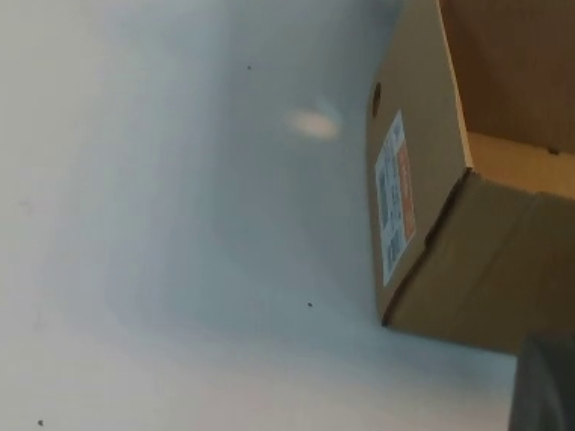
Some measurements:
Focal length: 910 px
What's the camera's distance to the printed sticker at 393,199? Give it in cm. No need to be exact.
Roughly 55 cm from the viewpoint.
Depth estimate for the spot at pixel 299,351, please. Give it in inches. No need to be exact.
Depth: 20 in.
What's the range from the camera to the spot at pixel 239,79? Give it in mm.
663 mm from the camera.
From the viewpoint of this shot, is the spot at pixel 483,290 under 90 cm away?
Yes.
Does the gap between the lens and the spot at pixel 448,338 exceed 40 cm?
Yes.
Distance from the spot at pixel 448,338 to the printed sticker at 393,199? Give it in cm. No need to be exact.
Close to 9 cm.
